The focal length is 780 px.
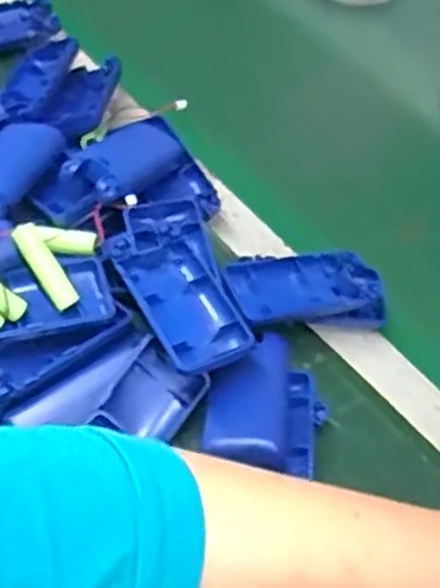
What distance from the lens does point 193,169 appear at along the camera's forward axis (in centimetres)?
54.3

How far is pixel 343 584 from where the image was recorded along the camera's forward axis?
0.906 feet

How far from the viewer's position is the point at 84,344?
1.405ft

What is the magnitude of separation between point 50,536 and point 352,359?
286mm

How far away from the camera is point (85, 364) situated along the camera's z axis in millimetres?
429

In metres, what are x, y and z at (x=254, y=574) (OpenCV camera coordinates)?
(0.012, 0.097, 0.261)

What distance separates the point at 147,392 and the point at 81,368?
0.129 ft

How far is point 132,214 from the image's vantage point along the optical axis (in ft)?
1.550

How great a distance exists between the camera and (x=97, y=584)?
9.40 inches

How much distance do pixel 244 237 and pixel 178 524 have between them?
1.001 feet

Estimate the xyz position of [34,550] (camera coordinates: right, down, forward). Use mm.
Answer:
(-58, 80, 235)

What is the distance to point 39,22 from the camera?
611mm

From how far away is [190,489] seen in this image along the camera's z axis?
26.9 cm

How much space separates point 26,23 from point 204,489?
0.457 metres

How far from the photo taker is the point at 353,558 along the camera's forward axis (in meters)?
0.271

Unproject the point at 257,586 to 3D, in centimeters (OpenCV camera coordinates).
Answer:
(1.3, 10.2, 26.5)

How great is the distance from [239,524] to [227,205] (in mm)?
311
